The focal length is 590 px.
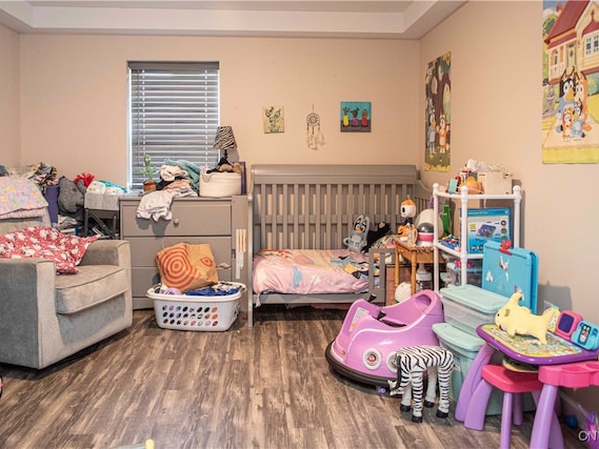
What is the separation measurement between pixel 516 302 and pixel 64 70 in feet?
12.8

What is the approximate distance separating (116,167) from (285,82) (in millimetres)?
1542

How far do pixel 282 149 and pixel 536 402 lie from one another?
10.0ft

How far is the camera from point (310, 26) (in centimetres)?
455

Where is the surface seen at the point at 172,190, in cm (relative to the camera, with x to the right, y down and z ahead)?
(-92, -24, 425)

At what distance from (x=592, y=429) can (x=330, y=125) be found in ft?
10.6

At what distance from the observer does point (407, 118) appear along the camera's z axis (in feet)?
16.2

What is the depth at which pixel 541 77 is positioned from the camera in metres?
2.85

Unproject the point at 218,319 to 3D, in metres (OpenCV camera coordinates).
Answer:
(-0.52, 0.61, 3.79)

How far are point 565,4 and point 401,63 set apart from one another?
2.33 meters

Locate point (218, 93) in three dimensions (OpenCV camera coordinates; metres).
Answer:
(-0.66, -1.07, 4.81)

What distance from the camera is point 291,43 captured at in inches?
189

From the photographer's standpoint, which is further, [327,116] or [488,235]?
[327,116]

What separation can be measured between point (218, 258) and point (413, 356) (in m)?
2.04

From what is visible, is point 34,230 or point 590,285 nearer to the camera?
point 590,285

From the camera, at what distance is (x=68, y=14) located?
4.43 m

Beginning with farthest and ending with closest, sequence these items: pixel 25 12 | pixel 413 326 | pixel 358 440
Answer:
1. pixel 25 12
2. pixel 413 326
3. pixel 358 440

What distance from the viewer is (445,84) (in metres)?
4.22

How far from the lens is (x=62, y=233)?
3.76m

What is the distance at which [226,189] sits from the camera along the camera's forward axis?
4.27m

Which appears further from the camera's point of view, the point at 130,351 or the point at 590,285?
the point at 130,351

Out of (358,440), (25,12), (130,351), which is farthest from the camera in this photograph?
(25,12)

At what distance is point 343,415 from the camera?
8.36ft
